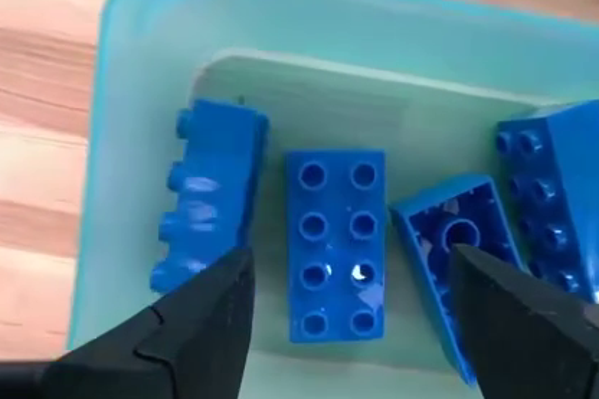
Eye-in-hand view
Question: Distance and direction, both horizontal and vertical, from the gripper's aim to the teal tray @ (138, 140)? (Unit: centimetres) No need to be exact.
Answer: 7 centimetres to the left and 1 centimetre up should do it.

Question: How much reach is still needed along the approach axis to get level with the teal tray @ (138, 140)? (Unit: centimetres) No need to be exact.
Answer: 7 centimetres.

